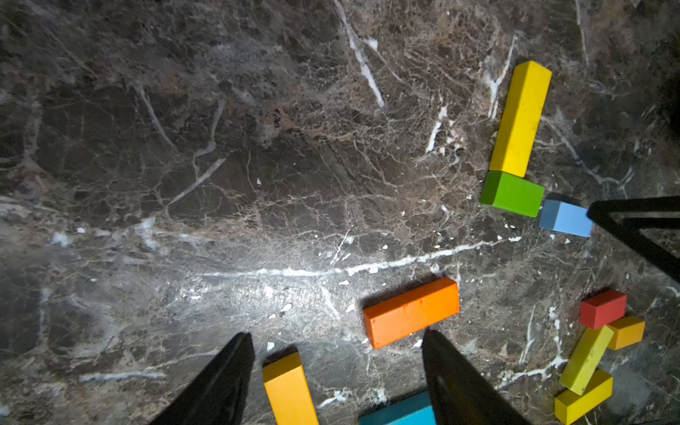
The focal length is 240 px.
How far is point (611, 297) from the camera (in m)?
0.30
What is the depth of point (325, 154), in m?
0.18
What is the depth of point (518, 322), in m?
0.27
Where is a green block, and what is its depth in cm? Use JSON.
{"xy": [515, 195], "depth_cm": 21.9}
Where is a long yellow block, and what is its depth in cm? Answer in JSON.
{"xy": [591, 347], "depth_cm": 30.0}
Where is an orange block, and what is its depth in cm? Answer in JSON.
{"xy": [414, 310], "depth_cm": 20.6}
